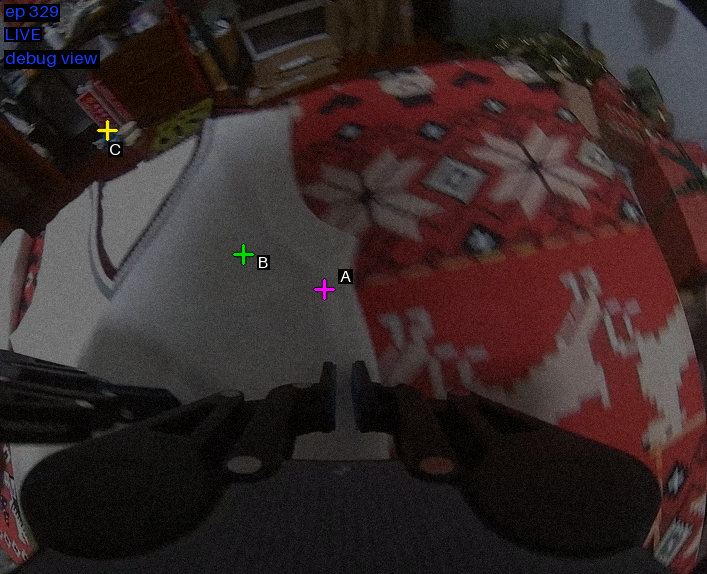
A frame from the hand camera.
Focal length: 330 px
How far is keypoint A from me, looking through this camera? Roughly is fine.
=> roughly 0.19 meters
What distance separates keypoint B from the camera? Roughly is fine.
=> roughly 0.21 meters
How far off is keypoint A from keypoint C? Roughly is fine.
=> roughly 2.07 meters
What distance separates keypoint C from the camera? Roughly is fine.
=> roughly 1.41 meters
